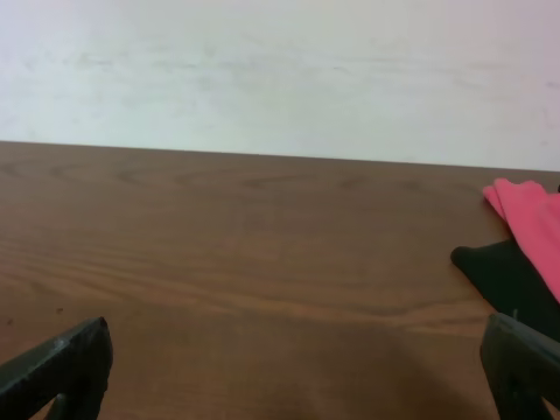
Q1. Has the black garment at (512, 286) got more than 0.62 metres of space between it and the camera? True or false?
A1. False

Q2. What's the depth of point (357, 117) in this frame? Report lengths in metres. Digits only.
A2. 0.564

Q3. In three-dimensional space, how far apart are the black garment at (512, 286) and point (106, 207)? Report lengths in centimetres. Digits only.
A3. 46.7

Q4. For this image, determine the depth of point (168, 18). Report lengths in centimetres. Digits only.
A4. 54.2

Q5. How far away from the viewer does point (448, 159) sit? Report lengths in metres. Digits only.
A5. 0.573

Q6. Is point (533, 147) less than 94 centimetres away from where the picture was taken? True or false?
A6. True

